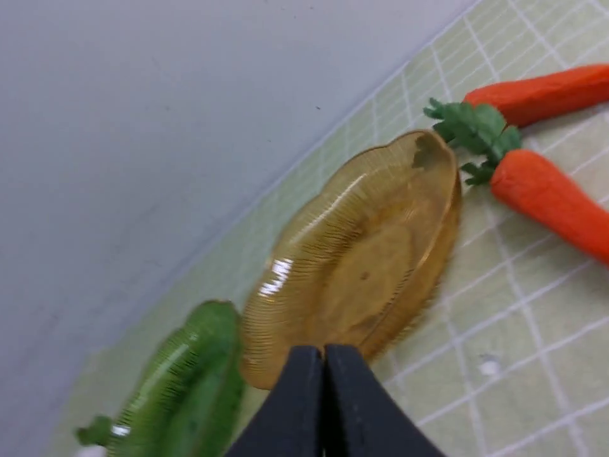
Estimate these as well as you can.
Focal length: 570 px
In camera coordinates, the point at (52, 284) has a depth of 104.2 cm.
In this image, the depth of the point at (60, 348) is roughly 114.2 cm.
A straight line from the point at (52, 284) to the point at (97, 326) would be 12.0 cm long.
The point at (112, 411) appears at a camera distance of 83.0 cm.
